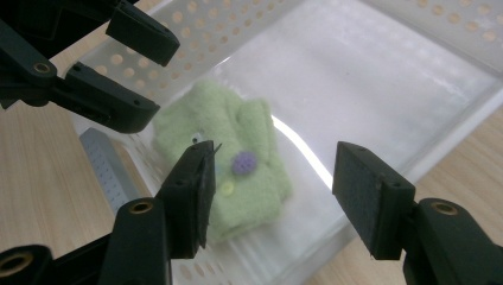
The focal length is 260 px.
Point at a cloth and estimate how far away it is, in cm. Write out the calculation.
Pixel: (237, 160)
Edges: (192, 88), (266, 221)
Size in the image = √((266 − 192)² + (221 − 88)²) = 152 px
Real size ≈ 10.7 cm
Depth = focal length × real size / size in the image = 260 × 10.7 / 152 = 18.3 cm
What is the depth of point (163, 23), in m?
0.21
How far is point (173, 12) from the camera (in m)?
0.21
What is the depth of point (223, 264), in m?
0.19
